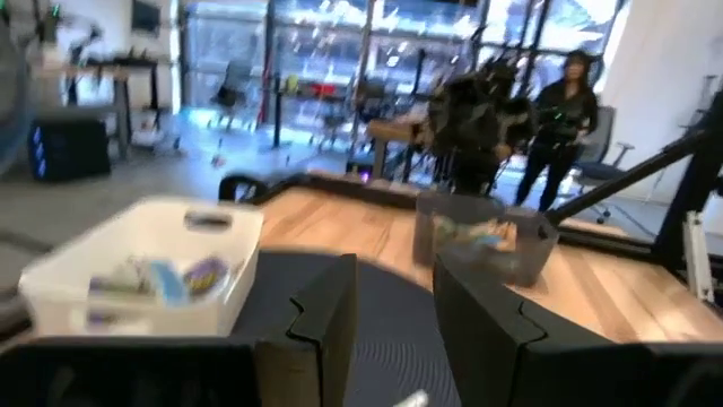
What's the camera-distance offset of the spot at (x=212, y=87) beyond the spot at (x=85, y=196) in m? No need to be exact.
2.1 m
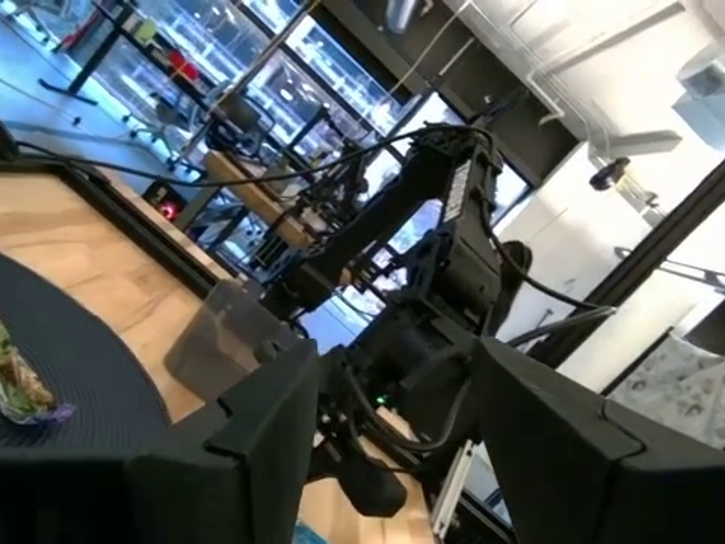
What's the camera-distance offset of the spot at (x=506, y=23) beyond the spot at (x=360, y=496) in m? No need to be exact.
3.4 m
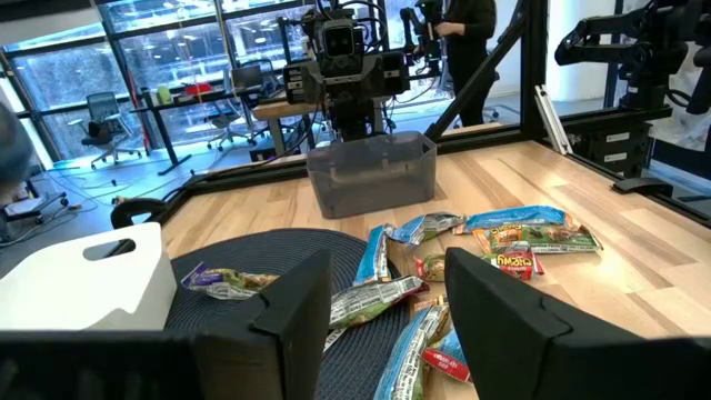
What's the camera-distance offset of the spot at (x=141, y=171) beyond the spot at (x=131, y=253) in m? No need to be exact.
3.8 m
